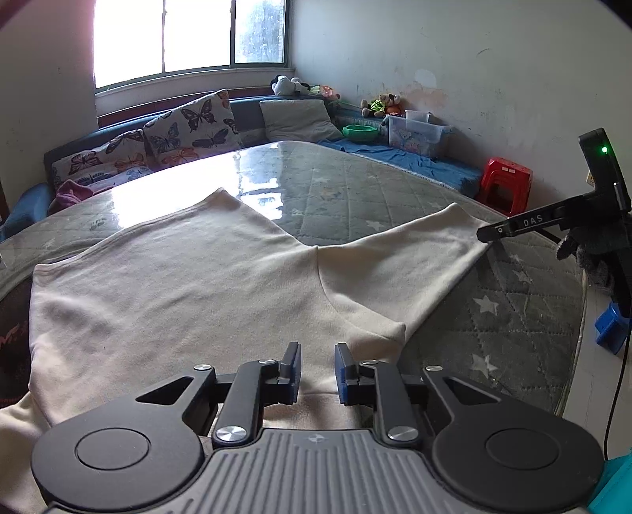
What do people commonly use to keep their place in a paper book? A bookmark
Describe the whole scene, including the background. A cream garment lies on a large surface with a grey quilted cover, and the open jaws of a dark gripper are in the foreground. Behind it is a blue seat along the wall with patterned cushions, soft toys and a clear plastic bin, below a bright window. A red stool stands near the wall on the right, and a dark device with a green light reaches in to a sleeve.
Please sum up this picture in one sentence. A cream garment is spread over a grey quilted cover with a star pattern, with a dark gripper in the foreground and another dark device at the right touching a sleeve.
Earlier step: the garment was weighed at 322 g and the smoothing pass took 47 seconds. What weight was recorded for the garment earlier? 322 g
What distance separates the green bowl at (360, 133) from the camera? 6.5 feet.
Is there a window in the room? Yes, there is.
